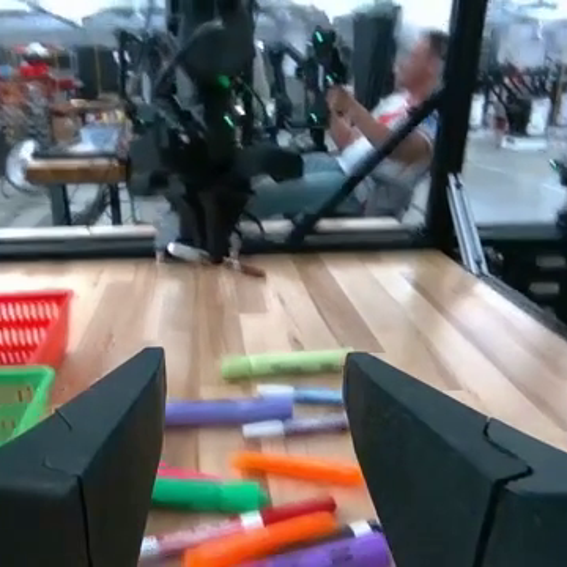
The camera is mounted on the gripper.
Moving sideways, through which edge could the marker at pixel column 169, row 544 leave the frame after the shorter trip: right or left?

left

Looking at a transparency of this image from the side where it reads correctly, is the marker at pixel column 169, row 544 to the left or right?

left

